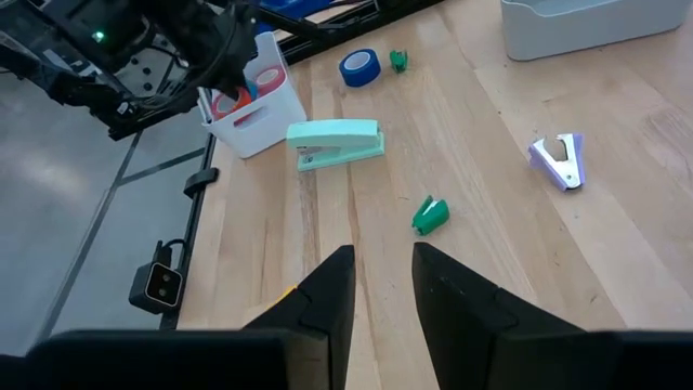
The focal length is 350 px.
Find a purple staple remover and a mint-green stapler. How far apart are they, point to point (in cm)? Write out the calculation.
Purple staple remover: pixel (564, 171), depth ≈ 32.0 cm
Mint-green stapler: pixel (332, 141), depth ≈ 42.5 cm
Gap across the image ≈ 22.2 cm
Depth gap = 42.5 - 32.0 = 10.5 cm
Distance = √(gap across the image² + depth gap²) = √(22.2² + 10.5²) = 24.6 cm
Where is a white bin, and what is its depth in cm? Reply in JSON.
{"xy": [275, 112], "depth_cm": 48.5}
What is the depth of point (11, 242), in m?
2.496
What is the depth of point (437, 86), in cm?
47.4
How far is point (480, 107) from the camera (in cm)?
42.2
